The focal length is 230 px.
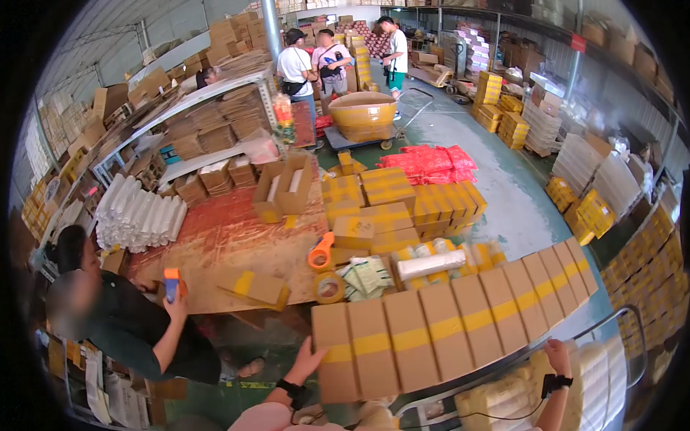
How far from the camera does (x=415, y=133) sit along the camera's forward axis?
3.263m

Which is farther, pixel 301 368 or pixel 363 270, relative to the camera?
pixel 363 270

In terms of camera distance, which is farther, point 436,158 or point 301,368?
point 436,158

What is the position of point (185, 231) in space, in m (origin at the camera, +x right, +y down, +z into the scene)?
(-0.941, 0.088, 1.093)

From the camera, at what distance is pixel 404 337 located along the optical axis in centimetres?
53.0

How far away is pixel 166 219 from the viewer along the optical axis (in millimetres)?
1031

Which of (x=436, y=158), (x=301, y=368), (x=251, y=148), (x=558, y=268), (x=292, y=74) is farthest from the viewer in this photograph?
(x=292, y=74)

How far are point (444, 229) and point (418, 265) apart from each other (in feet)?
3.307

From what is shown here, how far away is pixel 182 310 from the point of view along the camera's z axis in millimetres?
570

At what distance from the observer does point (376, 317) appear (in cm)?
57.9

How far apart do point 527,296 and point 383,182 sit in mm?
1077

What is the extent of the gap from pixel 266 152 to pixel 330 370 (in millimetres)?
1025

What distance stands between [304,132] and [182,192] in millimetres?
1004

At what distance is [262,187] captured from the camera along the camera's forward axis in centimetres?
106.8

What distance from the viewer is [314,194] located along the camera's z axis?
3.835 feet

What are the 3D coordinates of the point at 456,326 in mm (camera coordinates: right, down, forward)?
(309, 309, 521)

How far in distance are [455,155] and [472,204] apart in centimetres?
44.9

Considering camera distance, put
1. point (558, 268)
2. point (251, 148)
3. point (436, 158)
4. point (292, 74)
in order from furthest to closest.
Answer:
point (292, 74), point (436, 158), point (251, 148), point (558, 268)

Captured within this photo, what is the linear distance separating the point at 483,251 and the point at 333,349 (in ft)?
2.805

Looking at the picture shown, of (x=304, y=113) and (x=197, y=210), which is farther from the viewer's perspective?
(x=304, y=113)

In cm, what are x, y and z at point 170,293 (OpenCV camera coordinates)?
(-60.5, 25.8, 57.0)

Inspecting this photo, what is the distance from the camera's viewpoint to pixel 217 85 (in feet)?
2.882

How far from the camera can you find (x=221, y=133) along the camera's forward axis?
115.2 centimetres
